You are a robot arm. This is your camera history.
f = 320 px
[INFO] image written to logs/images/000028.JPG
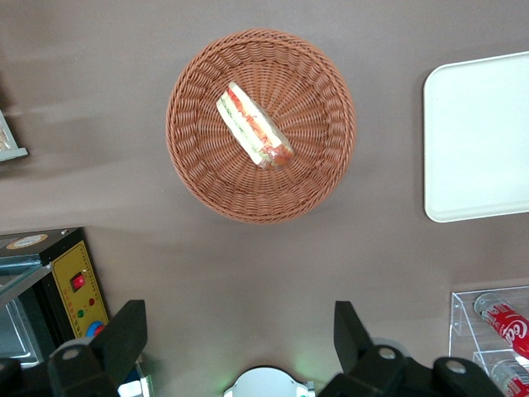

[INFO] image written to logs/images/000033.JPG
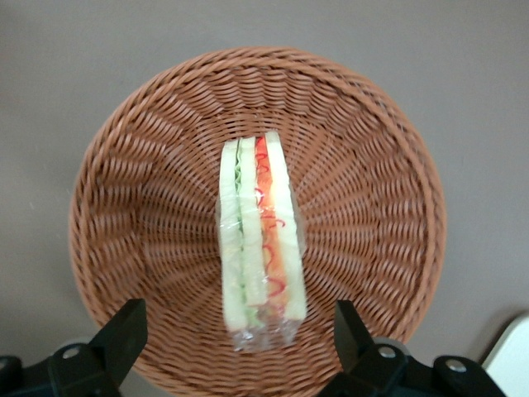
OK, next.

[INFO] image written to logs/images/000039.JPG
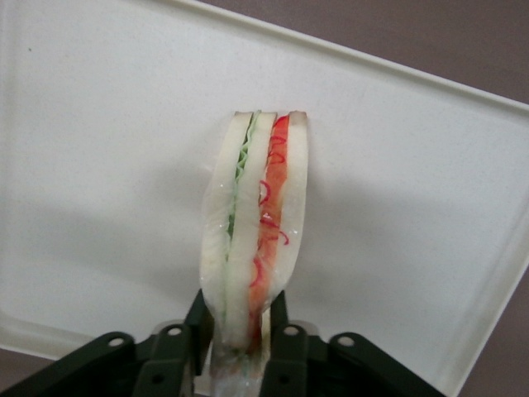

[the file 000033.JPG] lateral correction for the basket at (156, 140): left
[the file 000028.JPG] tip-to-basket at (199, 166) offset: 4in to the left / 2in up / 16in forward
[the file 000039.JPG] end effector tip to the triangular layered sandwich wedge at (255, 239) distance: 2in
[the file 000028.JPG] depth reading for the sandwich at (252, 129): 18in
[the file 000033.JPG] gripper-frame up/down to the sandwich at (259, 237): 1in up
